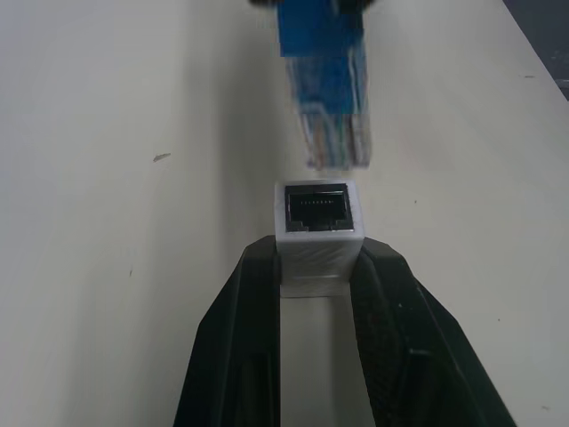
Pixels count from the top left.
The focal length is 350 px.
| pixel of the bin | not found |
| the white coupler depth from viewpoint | 83 mm |
